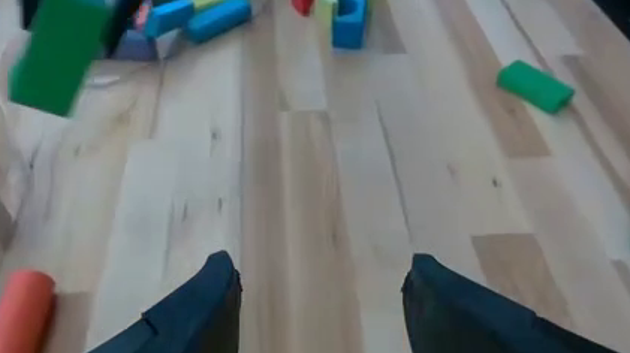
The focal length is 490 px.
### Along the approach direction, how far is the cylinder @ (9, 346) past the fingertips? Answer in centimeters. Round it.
13 cm.

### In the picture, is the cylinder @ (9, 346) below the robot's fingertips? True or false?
True.

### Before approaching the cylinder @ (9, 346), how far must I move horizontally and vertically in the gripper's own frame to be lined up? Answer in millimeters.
Left by 164 mm / down by 120 mm.

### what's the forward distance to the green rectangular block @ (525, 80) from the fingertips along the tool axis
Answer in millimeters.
349 mm.

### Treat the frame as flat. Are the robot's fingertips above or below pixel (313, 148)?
Below.

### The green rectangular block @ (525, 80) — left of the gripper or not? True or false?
False.

